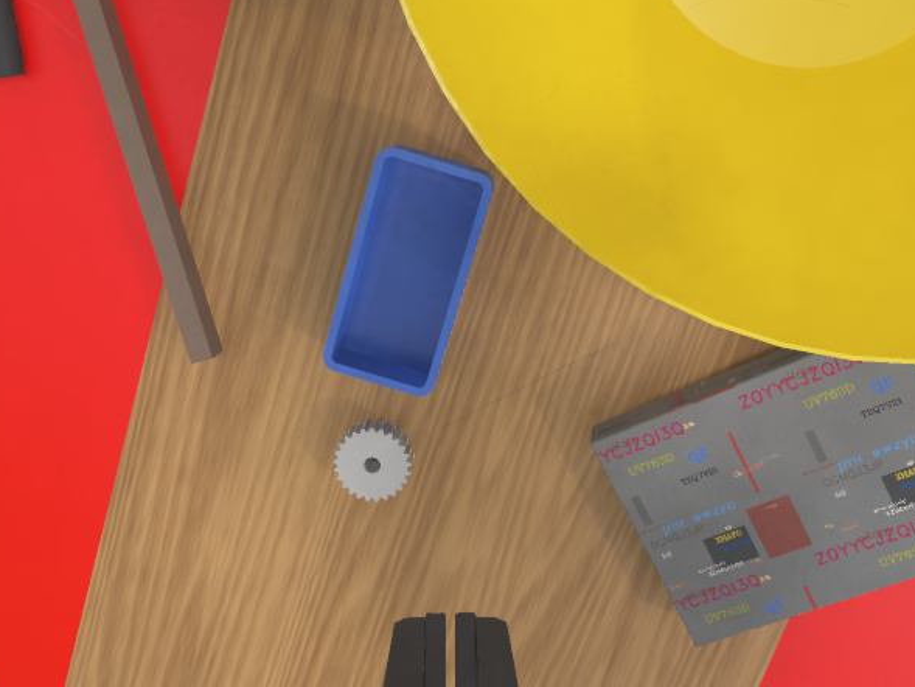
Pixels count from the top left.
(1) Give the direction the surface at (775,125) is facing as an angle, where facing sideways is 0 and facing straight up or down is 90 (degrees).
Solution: 41
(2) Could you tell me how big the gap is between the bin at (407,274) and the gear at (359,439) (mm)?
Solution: 19
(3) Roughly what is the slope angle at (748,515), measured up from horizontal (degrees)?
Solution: 9
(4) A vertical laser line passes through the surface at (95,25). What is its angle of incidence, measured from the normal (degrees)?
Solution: 1
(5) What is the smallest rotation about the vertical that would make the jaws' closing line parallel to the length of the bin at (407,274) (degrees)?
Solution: 74
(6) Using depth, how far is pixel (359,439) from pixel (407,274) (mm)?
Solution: 61
